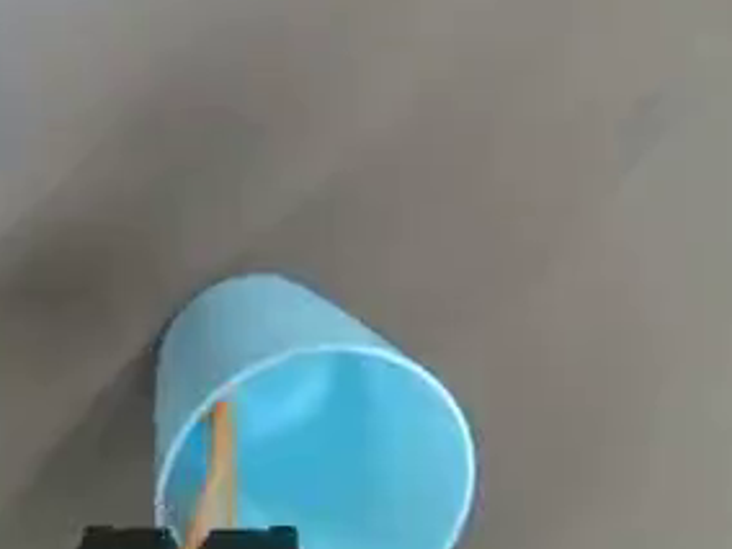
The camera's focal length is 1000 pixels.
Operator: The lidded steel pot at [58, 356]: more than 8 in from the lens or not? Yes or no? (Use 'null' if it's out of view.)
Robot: null
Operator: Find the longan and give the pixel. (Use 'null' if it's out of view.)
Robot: null
